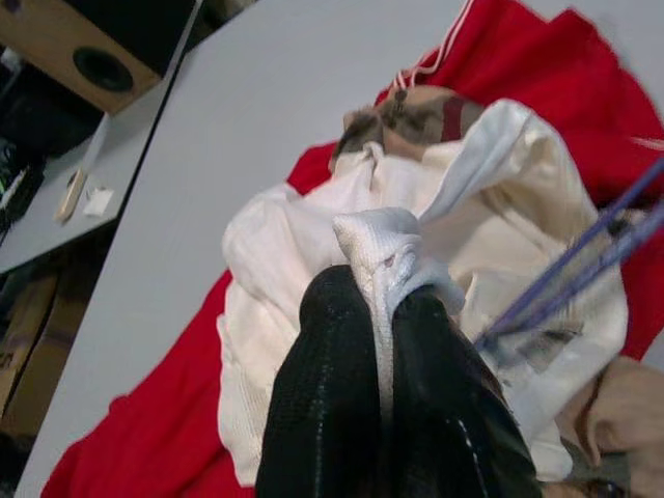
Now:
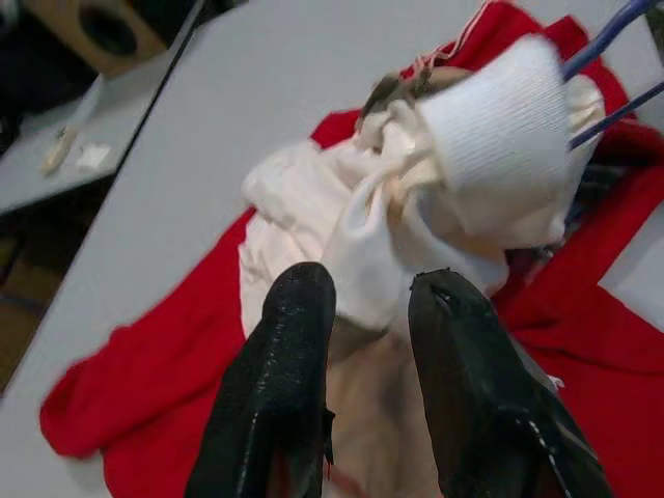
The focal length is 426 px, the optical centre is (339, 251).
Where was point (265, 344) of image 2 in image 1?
on the gripper
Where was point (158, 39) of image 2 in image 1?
[152, 70]
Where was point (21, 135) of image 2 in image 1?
[45, 178]
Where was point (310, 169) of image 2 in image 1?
[281, 228]
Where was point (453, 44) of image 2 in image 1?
[437, 54]
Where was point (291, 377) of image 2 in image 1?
on the gripper
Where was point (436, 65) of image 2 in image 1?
[417, 83]
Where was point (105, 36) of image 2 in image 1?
[101, 75]
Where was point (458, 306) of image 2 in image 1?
on the gripper
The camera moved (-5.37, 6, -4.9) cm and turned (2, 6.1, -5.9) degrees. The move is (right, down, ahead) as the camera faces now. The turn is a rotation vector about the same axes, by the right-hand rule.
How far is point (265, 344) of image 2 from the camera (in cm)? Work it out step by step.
Match in image 1: it moves with the camera, so can't triangulate
Estimated depth ≈ 6.7 cm
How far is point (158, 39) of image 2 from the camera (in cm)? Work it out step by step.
Match in image 1: (152, 70)
Lens distortion: small
With the camera's turn undone = (152, 70) rotated by (-2, -6.1, 5.9) degrees = (119, 57)
Shift in x = 119 - 158 = -39 px
Pixels from centre = 119 - 339 = -220 px
Depth = (focal length × move right - pixels from centre × move ahead) / shift = (426 × (-5.37) - (-220) × (-4.9)) / (-39) = (-2287.62 - 1078) / (-39) = -3365.62 / (-39) = 86.3 cm
